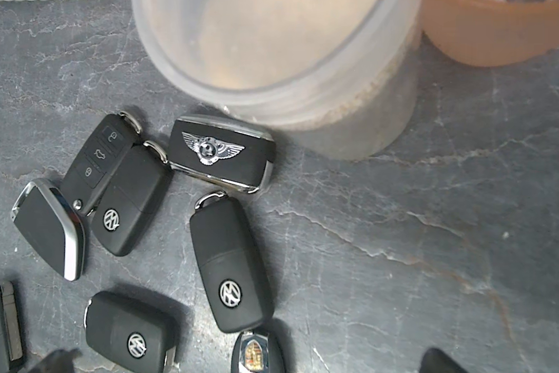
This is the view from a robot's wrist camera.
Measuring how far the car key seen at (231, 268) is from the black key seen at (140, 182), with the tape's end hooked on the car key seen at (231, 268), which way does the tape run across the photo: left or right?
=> left
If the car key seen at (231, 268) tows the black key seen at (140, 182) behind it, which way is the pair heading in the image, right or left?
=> right
